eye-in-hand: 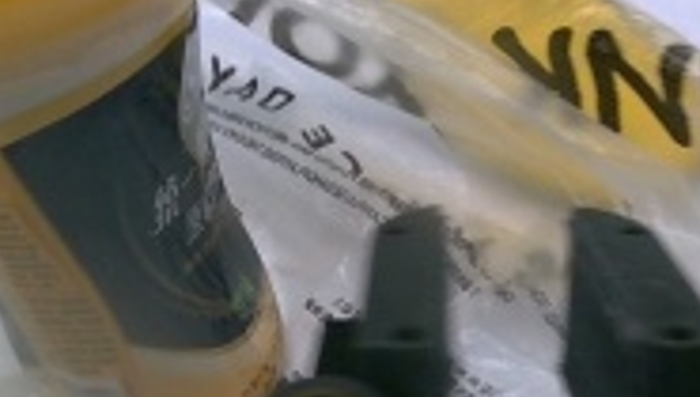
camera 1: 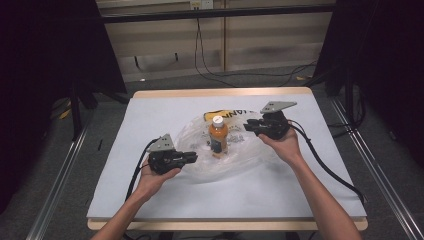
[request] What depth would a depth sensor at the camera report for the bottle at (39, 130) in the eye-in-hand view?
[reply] 12.2 centimetres.
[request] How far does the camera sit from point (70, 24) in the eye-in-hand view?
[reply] 11.7 centimetres.
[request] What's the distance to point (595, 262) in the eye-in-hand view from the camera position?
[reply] 8.6 centimetres.
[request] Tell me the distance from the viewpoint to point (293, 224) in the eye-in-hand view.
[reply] 24.3 centimetres.
